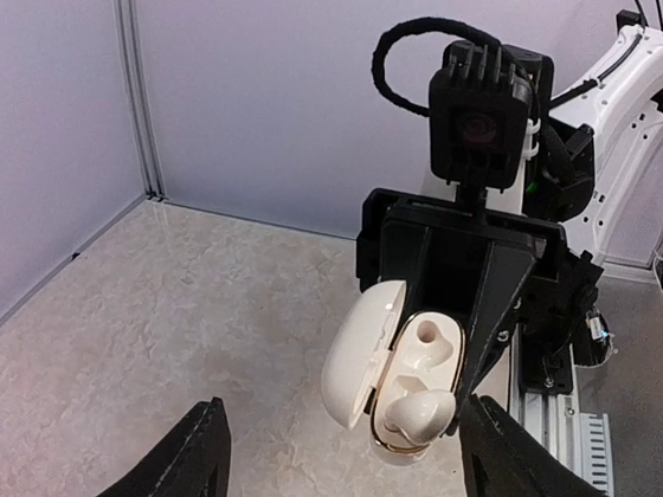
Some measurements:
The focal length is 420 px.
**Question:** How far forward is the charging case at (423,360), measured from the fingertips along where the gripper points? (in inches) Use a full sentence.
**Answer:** To be level with the charging case at (423,360), the gripper must still advance 1.3 in.

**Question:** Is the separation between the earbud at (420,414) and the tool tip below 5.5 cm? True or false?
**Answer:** true

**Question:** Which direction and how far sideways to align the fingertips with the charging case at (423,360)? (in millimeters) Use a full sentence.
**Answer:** The left-right offset of the charging case at (423,360) with respect to the end effector is 26 mm to the right.

